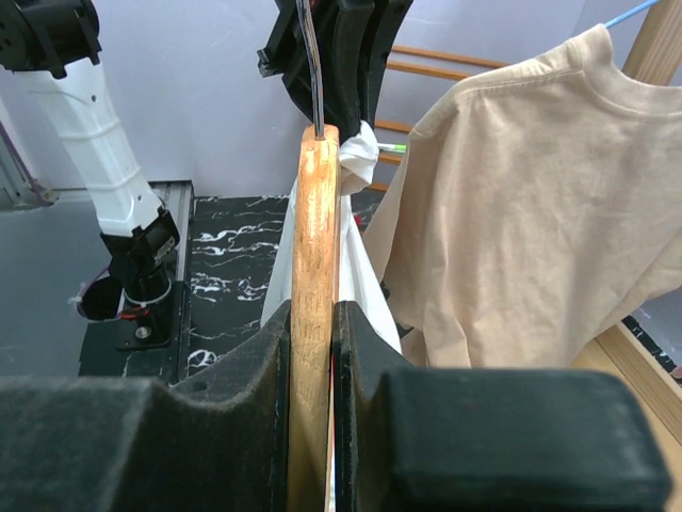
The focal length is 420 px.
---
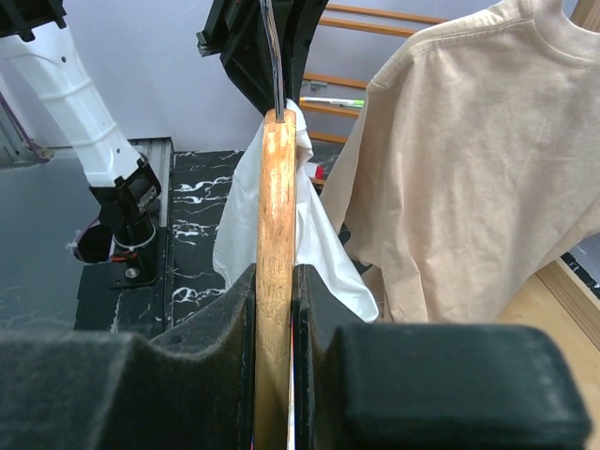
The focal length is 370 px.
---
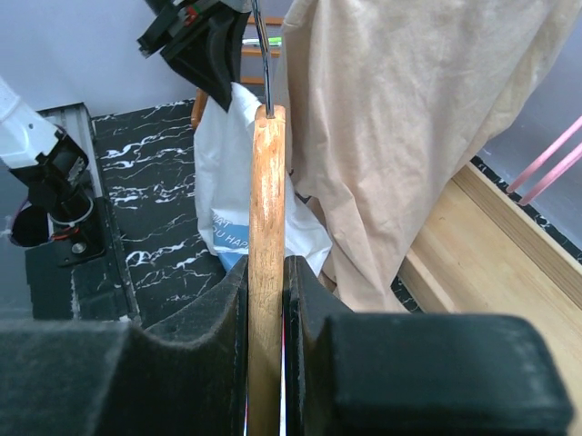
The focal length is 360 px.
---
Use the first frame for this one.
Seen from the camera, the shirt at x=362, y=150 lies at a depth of 12in.
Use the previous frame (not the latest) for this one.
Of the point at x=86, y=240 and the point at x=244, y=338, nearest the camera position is the point at x=244, y=338.
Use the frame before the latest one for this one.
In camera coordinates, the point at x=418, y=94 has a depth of 12in.
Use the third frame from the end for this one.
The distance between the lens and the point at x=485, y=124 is 13in.
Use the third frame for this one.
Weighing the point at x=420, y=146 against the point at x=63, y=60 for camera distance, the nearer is the point at x=420, y=146.
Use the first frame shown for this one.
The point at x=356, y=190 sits 13in from the camera.
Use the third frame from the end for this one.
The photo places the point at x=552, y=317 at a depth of 18in.
